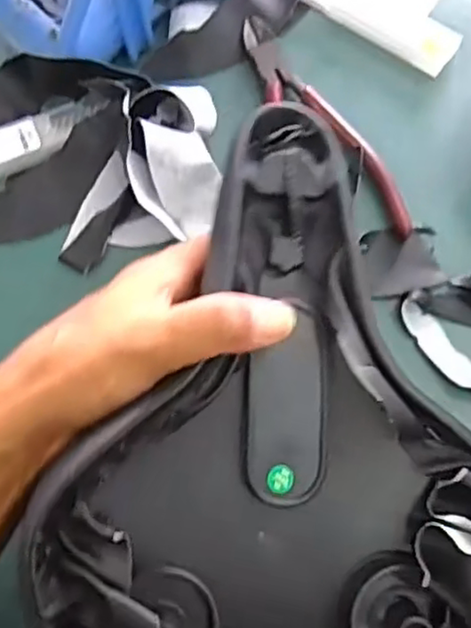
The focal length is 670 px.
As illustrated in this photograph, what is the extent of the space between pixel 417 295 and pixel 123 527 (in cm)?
18.8

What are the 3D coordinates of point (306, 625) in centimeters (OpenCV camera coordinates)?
(2.8, 12.2, 27.2)

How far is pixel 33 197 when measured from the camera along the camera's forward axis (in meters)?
0.372

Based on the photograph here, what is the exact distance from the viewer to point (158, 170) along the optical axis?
13.61 inches

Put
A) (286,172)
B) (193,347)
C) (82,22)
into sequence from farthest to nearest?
(82,22) > (286,172) > (193,347)

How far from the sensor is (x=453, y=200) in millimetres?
376

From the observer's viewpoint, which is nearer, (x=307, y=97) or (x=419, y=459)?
(x=419, y=459)

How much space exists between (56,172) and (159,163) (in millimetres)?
69

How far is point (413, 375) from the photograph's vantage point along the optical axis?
34.1 cm

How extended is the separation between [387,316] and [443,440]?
0.098 metres

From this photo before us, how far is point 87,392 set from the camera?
24.1cm

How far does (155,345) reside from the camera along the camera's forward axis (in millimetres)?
232

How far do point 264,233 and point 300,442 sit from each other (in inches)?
3.36

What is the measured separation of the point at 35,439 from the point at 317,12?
0.303m

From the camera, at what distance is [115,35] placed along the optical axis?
14.79 inches

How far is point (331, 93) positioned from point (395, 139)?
0.151ft

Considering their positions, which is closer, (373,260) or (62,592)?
(62,592)

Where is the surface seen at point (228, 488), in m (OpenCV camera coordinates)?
(-0.003, 0.068, 0.270)

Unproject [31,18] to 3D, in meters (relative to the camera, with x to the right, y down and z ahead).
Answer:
(-0.113, -0.164, 0.358)

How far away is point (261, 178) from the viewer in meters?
0.266

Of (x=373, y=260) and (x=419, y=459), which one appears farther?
(x=373, y=260)

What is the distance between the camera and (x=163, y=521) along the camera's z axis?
0.846ft

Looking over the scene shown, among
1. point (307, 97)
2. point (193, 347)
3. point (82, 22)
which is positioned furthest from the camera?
point (307, 97)
